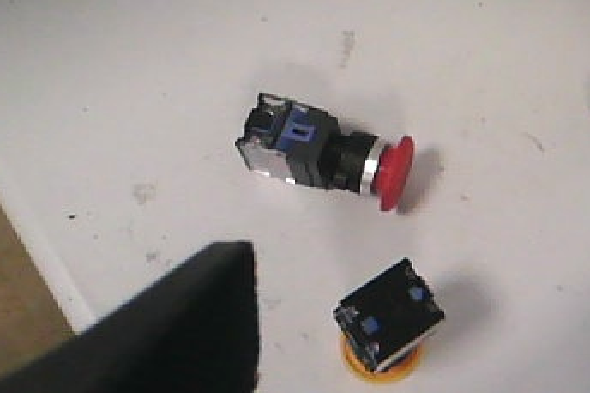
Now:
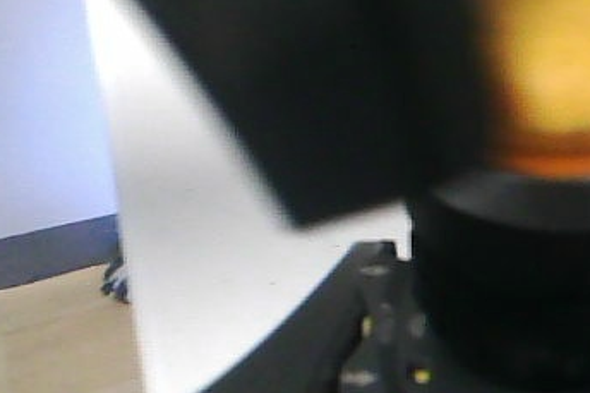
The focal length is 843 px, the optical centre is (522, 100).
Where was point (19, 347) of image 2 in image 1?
out of view
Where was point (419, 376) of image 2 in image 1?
moved
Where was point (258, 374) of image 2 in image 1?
on the gripper
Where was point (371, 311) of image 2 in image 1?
on the gripper
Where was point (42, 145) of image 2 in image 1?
out of view
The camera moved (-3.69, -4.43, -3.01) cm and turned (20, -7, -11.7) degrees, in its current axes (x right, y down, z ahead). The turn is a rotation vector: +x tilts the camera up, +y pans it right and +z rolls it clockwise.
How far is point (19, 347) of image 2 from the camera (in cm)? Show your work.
In image 1: out of view, so can't triangulate
Depth ~ 116.0 cm
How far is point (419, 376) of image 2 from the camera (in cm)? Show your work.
In image 1: it moved, so can't triangulate
Depth ~ 8.8 cm
